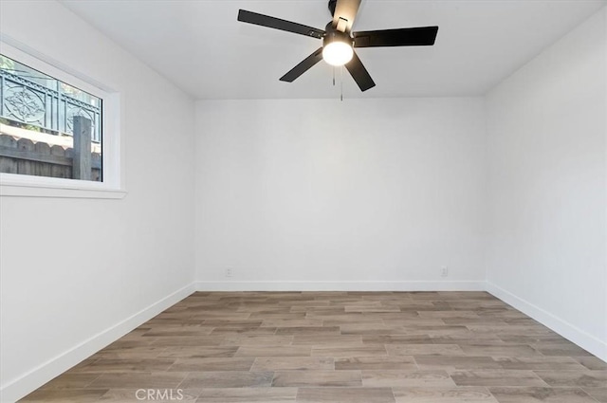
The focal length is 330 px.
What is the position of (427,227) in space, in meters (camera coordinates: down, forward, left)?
(0.33, 4.34, -1.61)

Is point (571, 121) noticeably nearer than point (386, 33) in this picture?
No

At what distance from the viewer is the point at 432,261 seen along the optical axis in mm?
4340

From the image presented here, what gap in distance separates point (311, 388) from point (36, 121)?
251 centimetres

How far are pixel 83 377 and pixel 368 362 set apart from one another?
6.35 ft

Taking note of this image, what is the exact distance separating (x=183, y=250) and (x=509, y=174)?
3.94 metres

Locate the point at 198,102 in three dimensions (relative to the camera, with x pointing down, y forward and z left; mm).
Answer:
(-1328, 4496, 1411)

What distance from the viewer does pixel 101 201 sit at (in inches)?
106

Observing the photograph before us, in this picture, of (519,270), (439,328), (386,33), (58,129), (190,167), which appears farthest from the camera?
(190,167)

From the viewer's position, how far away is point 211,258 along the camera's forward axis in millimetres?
4477

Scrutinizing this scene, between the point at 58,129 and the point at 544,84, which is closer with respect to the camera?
the point at 58,129

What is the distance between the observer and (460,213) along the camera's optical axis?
171 inches

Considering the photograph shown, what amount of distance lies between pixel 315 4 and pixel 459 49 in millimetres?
1501

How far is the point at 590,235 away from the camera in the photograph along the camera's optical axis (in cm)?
258

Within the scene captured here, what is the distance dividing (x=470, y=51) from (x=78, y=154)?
3.46 meters

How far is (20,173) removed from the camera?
2.09 metres

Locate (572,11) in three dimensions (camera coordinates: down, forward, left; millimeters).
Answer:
(-1389, 2445, -1969)

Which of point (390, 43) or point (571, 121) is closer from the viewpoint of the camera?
point (390, 43)

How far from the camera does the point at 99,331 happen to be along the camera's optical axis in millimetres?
2654

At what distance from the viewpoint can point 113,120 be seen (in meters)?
2.93

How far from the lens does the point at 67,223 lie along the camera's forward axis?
7.75 feet

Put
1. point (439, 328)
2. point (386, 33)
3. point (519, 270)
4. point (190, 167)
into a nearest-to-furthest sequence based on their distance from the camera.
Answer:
1. point (386, 33)
2. point (439, 328)
3. point (519, 270)
4. point (190, 167)

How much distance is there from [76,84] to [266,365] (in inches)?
100
